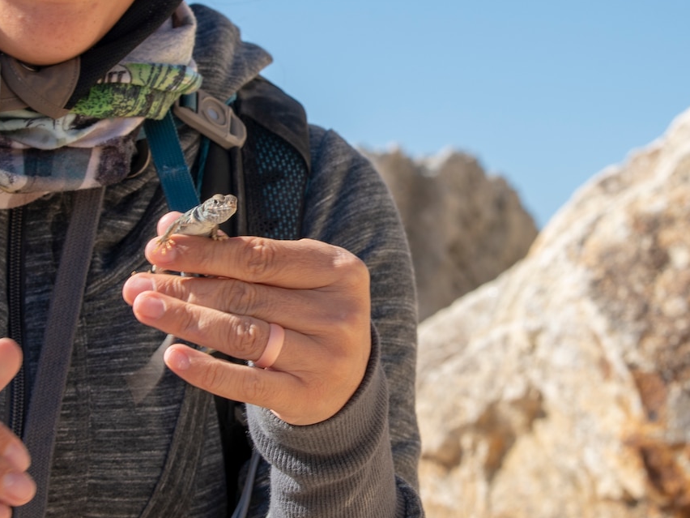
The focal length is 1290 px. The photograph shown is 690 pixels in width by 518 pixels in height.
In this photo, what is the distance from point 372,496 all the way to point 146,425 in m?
0.40

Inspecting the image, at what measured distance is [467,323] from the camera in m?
3.64

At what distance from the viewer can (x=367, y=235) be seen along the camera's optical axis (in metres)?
2.00

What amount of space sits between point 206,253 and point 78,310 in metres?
0.46

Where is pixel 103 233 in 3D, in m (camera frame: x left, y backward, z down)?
(0.35, -1.92, -0.04)

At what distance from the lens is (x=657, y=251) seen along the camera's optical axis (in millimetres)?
3089

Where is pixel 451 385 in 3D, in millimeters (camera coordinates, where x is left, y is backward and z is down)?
(-270, -3288, 317)

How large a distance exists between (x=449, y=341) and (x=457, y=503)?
558mm

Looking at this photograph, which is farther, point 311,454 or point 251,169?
point 251,169

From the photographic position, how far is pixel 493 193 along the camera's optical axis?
760 centimetres

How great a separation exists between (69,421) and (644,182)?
1956 millimetres

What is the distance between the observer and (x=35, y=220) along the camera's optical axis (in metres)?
1.90

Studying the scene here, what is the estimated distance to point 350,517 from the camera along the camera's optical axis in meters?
1.62

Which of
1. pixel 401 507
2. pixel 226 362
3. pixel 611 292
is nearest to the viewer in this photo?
pixel 226 362

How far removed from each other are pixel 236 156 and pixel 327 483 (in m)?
0.59

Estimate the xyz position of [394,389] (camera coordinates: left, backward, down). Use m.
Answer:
(-0.07, -1.93, 0.19)

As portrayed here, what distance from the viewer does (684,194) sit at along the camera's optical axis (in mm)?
3175

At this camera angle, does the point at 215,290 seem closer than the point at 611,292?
Yes

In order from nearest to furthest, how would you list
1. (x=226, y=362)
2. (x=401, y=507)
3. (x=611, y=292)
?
(x=226, y=362), (x=401, y=507), (x=611, y=292)

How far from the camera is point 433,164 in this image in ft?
24.5

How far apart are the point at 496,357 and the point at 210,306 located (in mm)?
1880

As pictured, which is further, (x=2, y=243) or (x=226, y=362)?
(x=2, y=243)

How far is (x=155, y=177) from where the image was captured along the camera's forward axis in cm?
198
